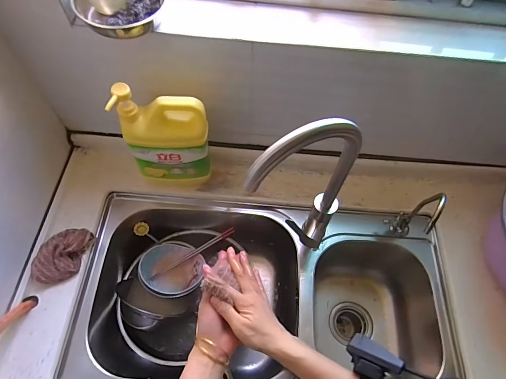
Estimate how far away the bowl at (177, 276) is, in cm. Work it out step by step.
Edges: (137, 270), (202, 270)
True size ≈ 15.4 cm
Apparent size = 202 - 137 = 65 px
Focal length ≈ 330 px
Depth = focal length · true size / apparent size = 330 · 15.4 / 65 = 78.2 cm
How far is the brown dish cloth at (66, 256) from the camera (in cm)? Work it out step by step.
Edges: (75, 228), (46, 285)
True size ≈ 12.0 cm
Apparent size = √((75 - 46)² + (285 - 228)²) = 64 px
Depth = focal length · true size / apparent size = 330 · 12.0 / 64 = 61.9 cm
